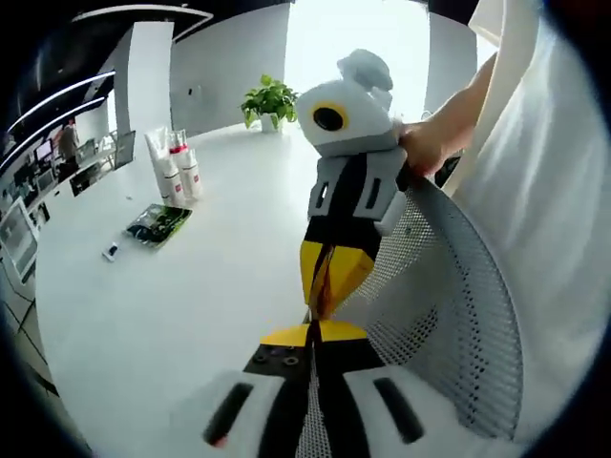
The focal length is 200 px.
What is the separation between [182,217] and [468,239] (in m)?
0.43

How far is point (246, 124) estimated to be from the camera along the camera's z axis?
1142 mm

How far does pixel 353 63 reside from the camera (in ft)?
0.34

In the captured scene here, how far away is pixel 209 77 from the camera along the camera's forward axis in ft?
6.89

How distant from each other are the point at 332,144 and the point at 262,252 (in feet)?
0.64

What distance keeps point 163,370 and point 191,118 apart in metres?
3.54

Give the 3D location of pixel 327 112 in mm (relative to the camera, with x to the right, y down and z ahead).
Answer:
(13, -80, 120)

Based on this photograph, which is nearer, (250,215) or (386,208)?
(386,208)

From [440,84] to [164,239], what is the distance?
269.5 cm

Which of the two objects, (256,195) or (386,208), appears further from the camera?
(256,195)

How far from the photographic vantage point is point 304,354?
0.07 m

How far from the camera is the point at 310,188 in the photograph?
0.47 m

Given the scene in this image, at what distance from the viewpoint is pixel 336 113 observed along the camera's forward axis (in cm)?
11.9

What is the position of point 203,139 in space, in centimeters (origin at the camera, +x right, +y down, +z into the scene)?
(-61.3, -52.0, 97.2)

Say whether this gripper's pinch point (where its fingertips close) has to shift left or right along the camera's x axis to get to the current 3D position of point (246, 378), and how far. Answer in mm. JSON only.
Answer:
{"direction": "left", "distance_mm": 18}

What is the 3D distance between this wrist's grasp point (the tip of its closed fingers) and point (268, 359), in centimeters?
5.8

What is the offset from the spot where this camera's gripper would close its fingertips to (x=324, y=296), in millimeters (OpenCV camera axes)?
(12, -7, 3)

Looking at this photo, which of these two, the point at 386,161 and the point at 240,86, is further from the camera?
the point at 240,86

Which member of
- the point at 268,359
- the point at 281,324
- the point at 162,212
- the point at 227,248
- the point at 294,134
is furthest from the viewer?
the point at 294,134

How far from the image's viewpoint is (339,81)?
10.6 cm

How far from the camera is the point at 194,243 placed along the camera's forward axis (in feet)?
0.96

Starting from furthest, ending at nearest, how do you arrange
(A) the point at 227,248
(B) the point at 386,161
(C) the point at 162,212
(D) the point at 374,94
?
(C) the point at 162,212, (A) the point at 227,248, (B) the point at 386,161, (D) the point at 374,94

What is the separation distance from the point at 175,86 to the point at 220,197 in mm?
3562

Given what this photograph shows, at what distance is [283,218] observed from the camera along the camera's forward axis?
36.6 cm

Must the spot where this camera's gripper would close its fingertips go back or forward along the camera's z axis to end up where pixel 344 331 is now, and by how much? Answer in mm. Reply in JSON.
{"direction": "back", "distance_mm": 32}

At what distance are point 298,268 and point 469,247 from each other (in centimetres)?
21.0

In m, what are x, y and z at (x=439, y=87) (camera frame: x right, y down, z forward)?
(1.488, -1.623, 1.498)
